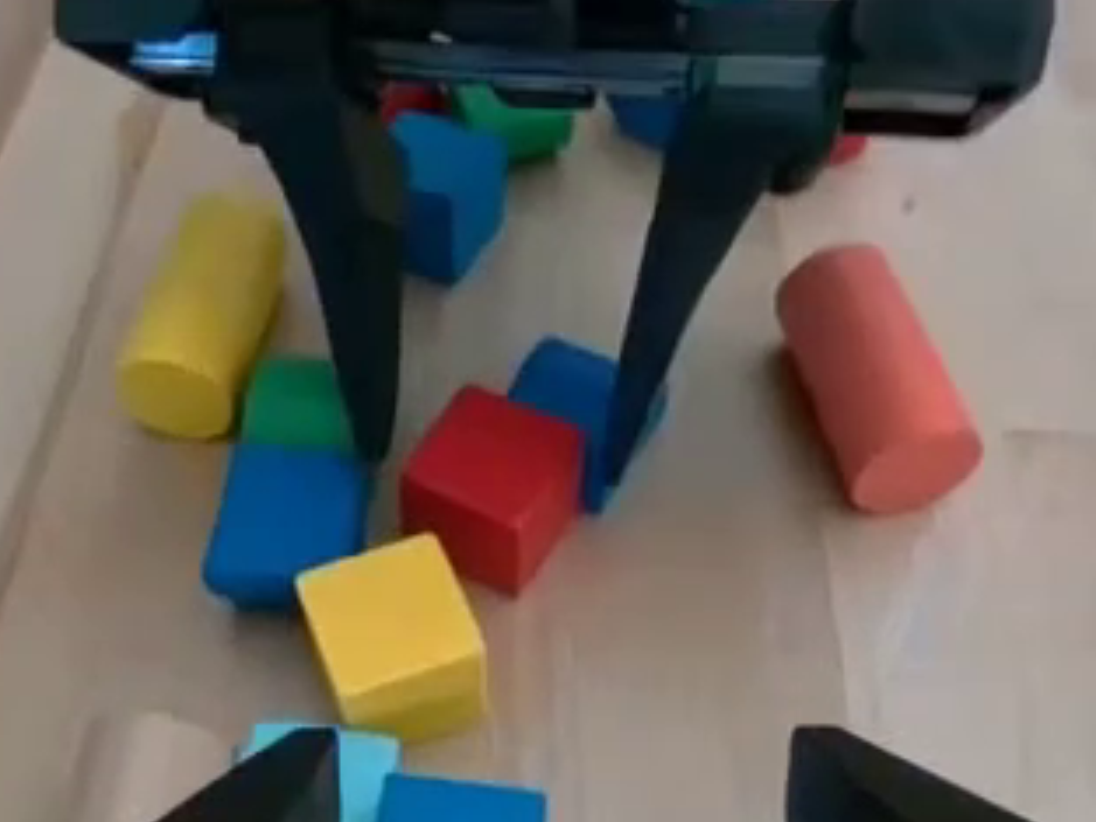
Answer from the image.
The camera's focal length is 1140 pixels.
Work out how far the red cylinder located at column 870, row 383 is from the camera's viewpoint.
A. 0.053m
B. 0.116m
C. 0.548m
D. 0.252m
D
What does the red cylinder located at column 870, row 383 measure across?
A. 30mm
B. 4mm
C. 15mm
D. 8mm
A
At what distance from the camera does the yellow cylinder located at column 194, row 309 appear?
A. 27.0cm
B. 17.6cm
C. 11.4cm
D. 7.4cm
A
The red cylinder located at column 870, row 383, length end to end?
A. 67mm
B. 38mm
A
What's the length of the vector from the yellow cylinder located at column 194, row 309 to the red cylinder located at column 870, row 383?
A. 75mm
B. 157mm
B
